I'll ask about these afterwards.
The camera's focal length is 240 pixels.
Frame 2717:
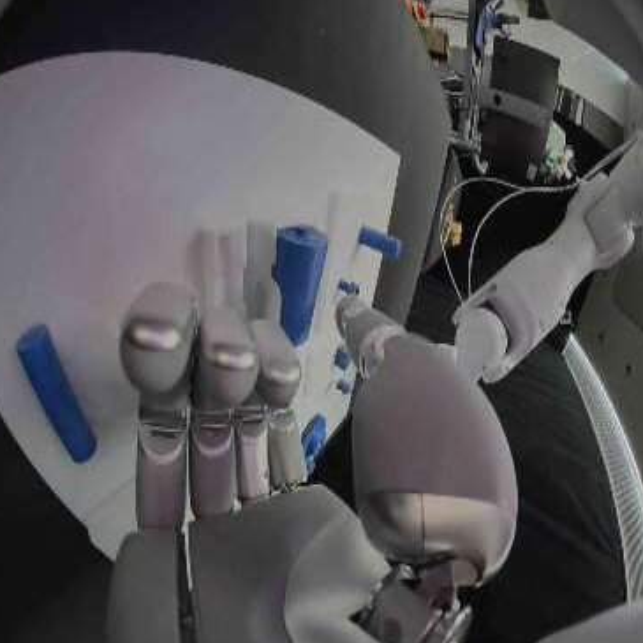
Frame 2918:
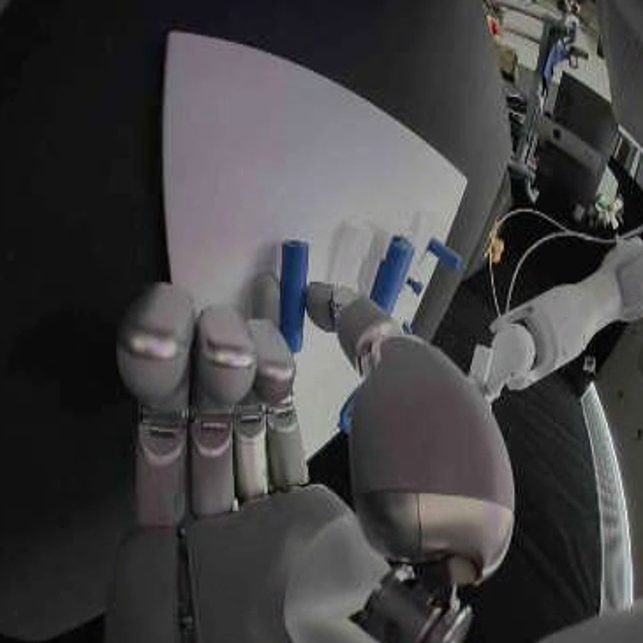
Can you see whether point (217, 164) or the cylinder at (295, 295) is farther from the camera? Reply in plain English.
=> Looks like the cylinder at (295, 295).
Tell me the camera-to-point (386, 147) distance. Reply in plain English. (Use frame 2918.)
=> 0.151 metres, roughly.
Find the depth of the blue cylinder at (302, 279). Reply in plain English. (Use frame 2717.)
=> About 0.139 metres.
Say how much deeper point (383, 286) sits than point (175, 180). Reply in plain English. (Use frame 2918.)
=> 0.120 metres, approximately.
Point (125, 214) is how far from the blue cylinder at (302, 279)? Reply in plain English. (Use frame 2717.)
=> ~0.095 metres
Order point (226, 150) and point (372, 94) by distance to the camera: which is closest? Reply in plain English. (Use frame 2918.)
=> Point (226, 150), I think.
